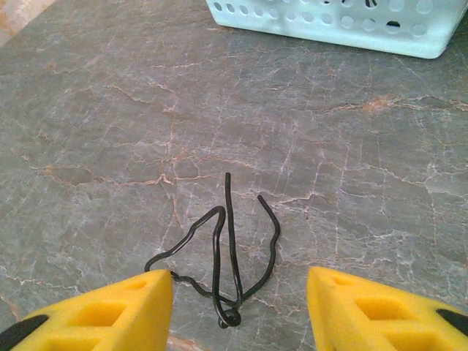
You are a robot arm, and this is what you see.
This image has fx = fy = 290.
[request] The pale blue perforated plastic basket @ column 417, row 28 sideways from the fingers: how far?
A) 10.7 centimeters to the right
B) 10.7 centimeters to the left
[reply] A
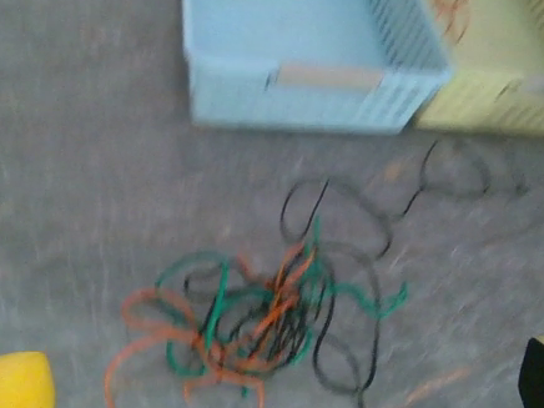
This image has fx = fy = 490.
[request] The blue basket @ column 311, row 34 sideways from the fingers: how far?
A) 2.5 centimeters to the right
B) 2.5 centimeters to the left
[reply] A
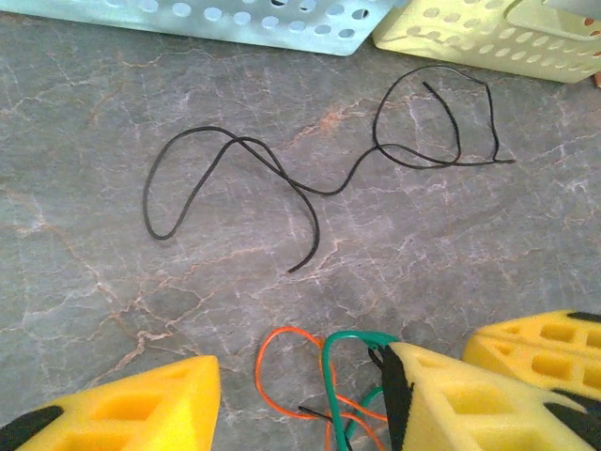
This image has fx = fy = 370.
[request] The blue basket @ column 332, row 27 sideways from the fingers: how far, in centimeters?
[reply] 1.6 centimeters to the right.
